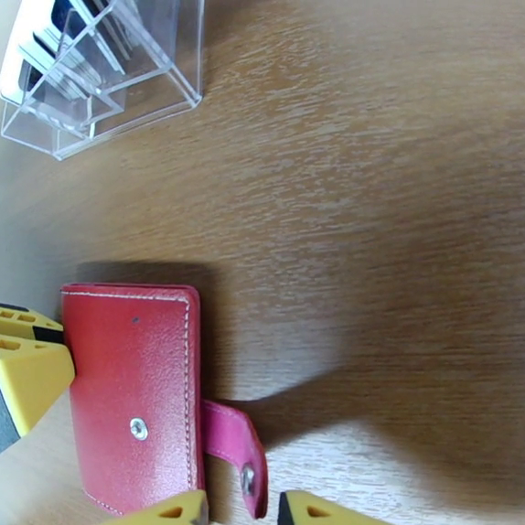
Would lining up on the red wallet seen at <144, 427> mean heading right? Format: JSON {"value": false}
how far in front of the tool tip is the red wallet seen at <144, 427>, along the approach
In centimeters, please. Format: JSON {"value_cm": 4.3}
